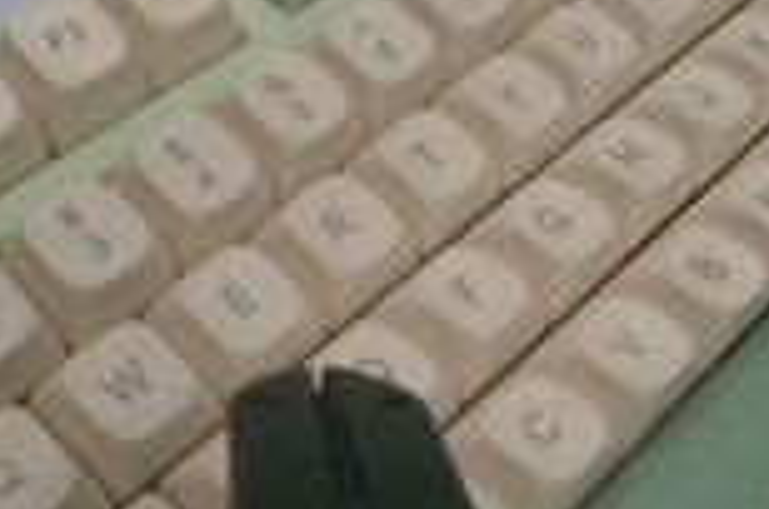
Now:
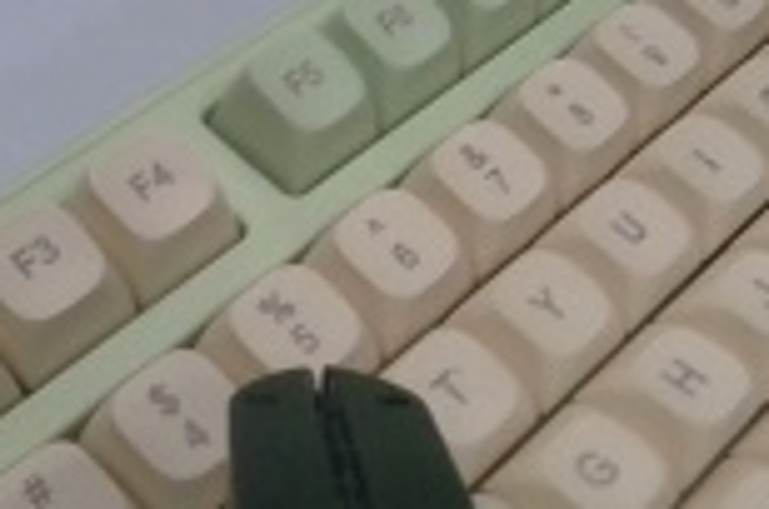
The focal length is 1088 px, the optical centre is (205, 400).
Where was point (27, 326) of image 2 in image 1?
[58, 93]
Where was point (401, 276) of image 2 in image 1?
[385, 66]
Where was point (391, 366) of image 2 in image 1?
[375, 141]
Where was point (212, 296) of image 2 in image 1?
[218, 84]
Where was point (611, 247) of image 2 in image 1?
[567, 54]
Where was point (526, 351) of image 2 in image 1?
[493, 130]
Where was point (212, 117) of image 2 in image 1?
out of view
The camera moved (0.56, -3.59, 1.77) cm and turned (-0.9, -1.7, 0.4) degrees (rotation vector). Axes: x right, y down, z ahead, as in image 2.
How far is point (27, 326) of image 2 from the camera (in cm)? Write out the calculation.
Same point in image 1: (58, 93)
Lens distortion: small
Without the rotation = (58, 93) rotated by (0.9, 1.7, -0.4) degrees = (88, 77)
Parallax in y = 77 - 326 = -249 px
Pixels from centre = 77 - 400 = -323 px
Depth = (focal length * move down - pixels from centre * move ahead) / parallax = (1088 * (-3.59) - (-323) * 1.77) / (-249) = (-3905.92 - (-571.71)) / (-249) = -3334.21 / (-249) = 13.4 cm
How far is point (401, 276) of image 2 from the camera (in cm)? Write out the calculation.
Same point in image 1: (385, 66)
Lens distortion: small
Without the rotation = (385, 66) rotated by (0.9, 1.7, -0.4) degrees = (417, 44)
Parallax in y = 44 - 276 = -232 px
Pixels from centre = 44 - 400 = -356 px
Depth = (focal length * move down - pixels from centre * move ahead) / parallax = (1088 * (-3.59) - (-356) * 1.77) / (-232) = (-3905.92 - (-630.12)) / (-232) = -3275.8 / (-232) = 14.1 cm
